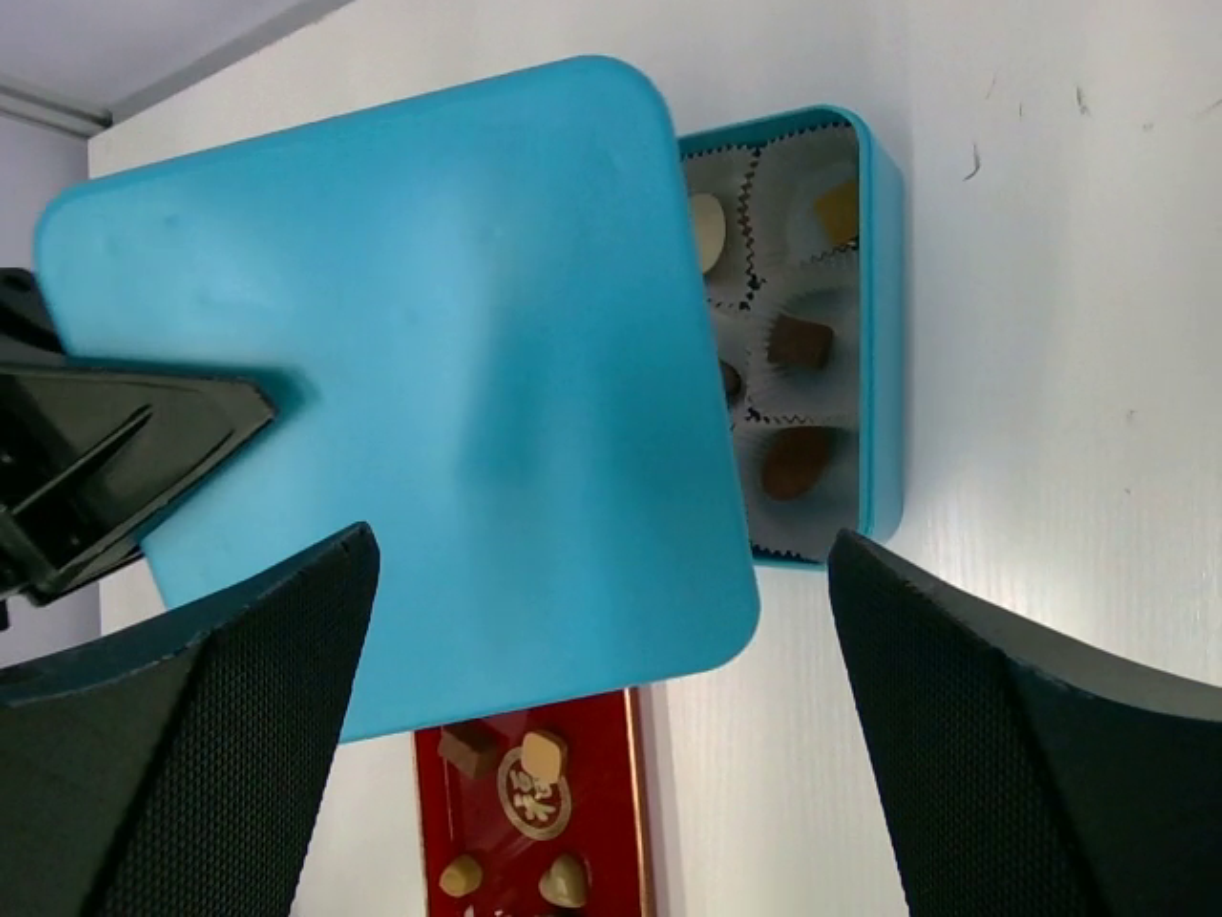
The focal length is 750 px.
To grasp the chocolate located at [799, 449], the gripper must open about 2.9 cm.
The camera sees the red tray at a depth of 46.0 cm.
